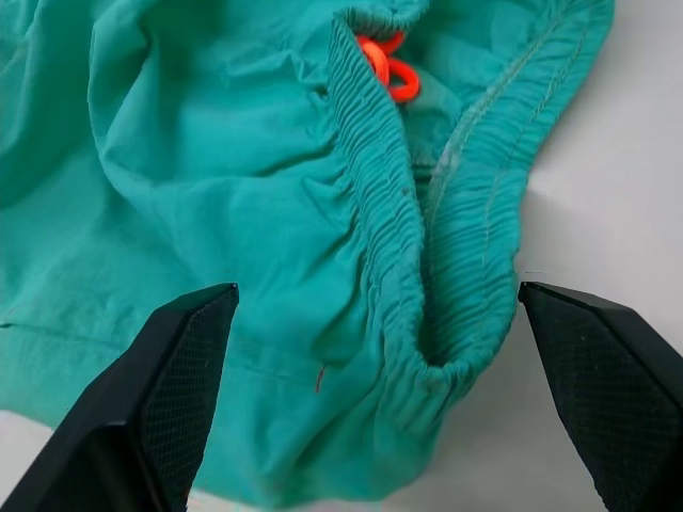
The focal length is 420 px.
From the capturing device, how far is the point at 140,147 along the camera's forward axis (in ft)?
0.476

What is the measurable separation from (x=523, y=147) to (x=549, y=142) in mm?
11

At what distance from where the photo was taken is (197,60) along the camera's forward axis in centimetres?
16.4

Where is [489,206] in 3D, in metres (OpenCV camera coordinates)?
(0.042, -0.014, 0.117)

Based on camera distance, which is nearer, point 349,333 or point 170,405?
point 170,405

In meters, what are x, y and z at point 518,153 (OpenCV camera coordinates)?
(0.056, -0.032, 0.130)

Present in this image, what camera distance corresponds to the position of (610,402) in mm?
70

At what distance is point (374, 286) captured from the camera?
105 mm

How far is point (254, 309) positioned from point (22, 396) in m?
0.089

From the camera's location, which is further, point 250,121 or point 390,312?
point 250,121

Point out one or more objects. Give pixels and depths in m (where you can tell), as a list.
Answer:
- gathered waistband (384, 235): 0.103 m
- small orange-red tag (386, 64)

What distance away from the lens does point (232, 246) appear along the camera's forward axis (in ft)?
0.410

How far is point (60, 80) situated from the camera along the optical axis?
153mm

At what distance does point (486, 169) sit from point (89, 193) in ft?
0.451

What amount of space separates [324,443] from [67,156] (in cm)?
14.5

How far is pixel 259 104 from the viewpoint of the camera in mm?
145

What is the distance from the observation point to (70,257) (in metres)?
0.144

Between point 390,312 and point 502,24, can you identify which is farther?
point 502,24
